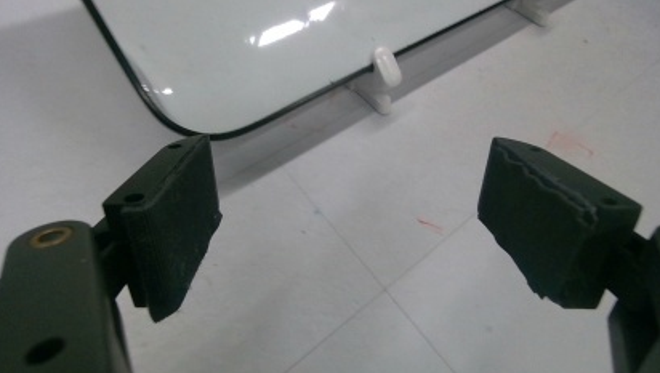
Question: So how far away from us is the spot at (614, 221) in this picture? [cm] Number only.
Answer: 6.9

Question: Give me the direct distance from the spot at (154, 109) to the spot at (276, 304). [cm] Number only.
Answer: 9.6

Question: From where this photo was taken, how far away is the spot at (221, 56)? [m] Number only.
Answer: 0.153

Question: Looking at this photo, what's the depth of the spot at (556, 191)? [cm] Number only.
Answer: 7.6

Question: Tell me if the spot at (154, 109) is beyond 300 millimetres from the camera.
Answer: No.

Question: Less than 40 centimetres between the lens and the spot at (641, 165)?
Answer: Yes.

